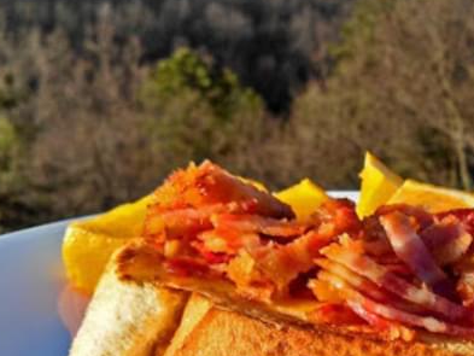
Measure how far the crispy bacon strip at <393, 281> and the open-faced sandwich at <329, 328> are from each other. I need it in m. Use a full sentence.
The Euclidean distance from the crispy bacon strip at <393, 281> to the open-faced sandwich at <329, 328> measures 0.020m.
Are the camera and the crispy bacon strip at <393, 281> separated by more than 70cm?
Nope
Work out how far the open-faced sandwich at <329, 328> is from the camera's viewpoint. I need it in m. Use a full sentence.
Relative to the camera, the open-faced sandwich at <329, 328> sits at a depth of 0.379m.
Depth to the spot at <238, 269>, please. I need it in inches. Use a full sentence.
The camera sees the spot at <238, 269> at a depth of 15.6in.
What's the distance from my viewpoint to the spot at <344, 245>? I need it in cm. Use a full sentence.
The estimated depth of the spot at <344, 245> from the camera is 39.4cm.
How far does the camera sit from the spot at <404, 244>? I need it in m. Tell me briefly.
The spot at <404, 244> sits 0.399m from the camera.
